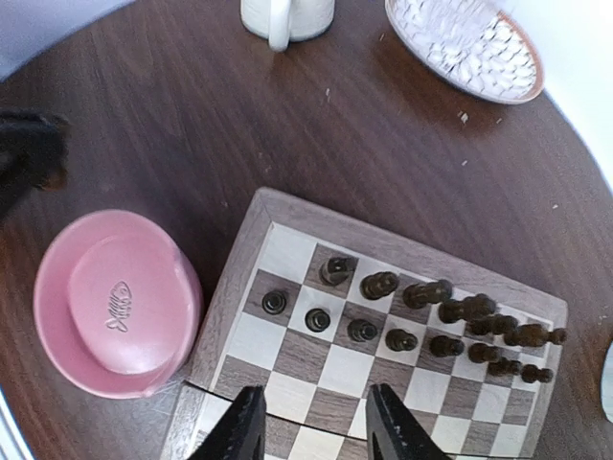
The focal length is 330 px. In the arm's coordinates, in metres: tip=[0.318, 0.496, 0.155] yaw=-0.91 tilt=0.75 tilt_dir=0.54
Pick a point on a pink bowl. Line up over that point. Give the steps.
Pink bowl: at (118, 296)
Going straight down, the gripper lands at: (297, 368)
Gap right in the picture ~ -0.132 m
Gap up in the picture ~ 0.043 m
Picture right, in the arm's axes = (cos(yaw), sin(yaw)) = (cos(-0.91), sin(-0.91)) = (0.614, -0.790)
Picture up, in the arm's axes = (-sin(yaw), cos(yaw)) = (0.790, 0.614)
Move = gap right * picture right + gap up * picture up = -0.132 * (0.614, -0.790) + 0.043 * (0.790, 0.614) = (-0.047, 0.131) m
Goal = tip + move = (0.318, 0.496) + (-0.047, 0.131) = (0.271, 0.627) m
Length of the move = sqrt((-0.047)**2 + 0.131**2) = 0.139 m
Lined up before moving (within 0.02 m)? 0.139 >= 0.02, so no
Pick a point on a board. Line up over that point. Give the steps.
Board: at (316, 376)
Going straight down, the gripper lands at: (297, 368)
Gap right in the picture ~ 0.012 m
Gap up in the picture ~ -0.006 m
Picture right, in the arm's axes = (cos(yaw), sin(yaw)) = (cos(-0.91), sin(-0.91)) = (0.614, -0.790)
Picture up, in the arm's axes = (-sin(yaw), cos(yaw)) = (0.790, 0.614)
Move = gap right * picture right + gap up * picture up = 0.012 * (0.614, -0.790) + (-0.006) * (0.790, 0.614) = (0.003, -0.013) m
Goal = tip + move = (0.318, 0.496) + (0.003, -0.013) = (0.321, 0.483) m
Length of the move = sqrt(0.003**2 + (-0.013)**2) = 0.013 m
Lined up before moving (within 0.02 m)? 0.013 < 0.02, so yes
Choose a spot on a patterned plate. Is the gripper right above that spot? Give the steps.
Patterned plate: at (501, 69)
Going straight down, the gripper lands at: (297, 368)
Gap right in the picture ~ 0.244 m
Gap up in the picture ~ 0.299 m
Picture right, in the arm's axes = (cos(yaw), sin(yaw)) = (cos(-0.91), sin(-0.91)) = (0.614, -0.790)
Picture up, in the arm's axes = (-sin(yaw), cos(yaw)) = (0.790, 0.614)
Move = gap right * picture right + gap up * picture up = 0.244 * (0.614, -0.790) + 0.299 * (0.790, 0.614) = (0.386, -0.009) m
Goal = tip + move = (0.318, 0.496) + (0.386, -0.009) = (0.704, 0.487) m
Length of the move = sqrt(0.386**2 + (-0.009)**2) = 0.386 m
Lined up (within 0.02 m)? 0.386 >= 0.02, so no
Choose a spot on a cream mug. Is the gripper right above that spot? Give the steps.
Cream mug: at (282, 21)
Going straight down, the gripper lands at: (297, 368)
Gap right in the picture ~ -0.016 m
Gap up in the picture ~ 0.263 m
Picture right, in the arm's axes = (cos(yaw), sin(yaw)) = (cos(-0.91), sin(-0.91)) = (0.614, -0.790)
Picture up, in the arm's axes = (-sin(yaw), cos(yaw)) = (0.790, 0.614)
Move = gap right * picture right + gap up * picture up = -0.016 * (0.614, -0.790) + 0.263 * (0.790, 0.614) = (0.198, 0.174) m
Goal = tip + move = (0.318, 0.496) + (0.198, 0.174) = (0.516, 0.670) m
Length of the move = sqrt(0.198**2 + 0.174**2) = 0.264 m
Lined up (within 0.02 m)? 0.264 >= 0.02, so no
